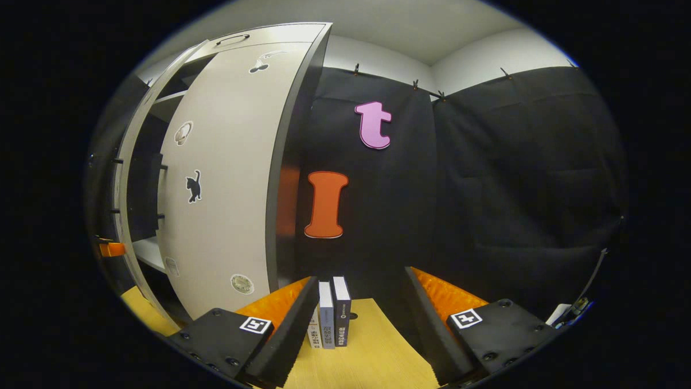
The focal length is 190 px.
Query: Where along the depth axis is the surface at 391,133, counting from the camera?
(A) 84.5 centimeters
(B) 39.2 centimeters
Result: A
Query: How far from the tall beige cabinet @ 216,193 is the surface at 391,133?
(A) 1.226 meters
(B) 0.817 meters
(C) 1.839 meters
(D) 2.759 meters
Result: B
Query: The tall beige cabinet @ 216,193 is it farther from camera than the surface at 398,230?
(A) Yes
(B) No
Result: B
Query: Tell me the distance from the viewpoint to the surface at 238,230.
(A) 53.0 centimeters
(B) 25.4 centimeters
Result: B
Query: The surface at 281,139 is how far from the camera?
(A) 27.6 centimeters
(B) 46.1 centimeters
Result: A
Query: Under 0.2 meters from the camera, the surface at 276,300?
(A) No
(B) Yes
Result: B
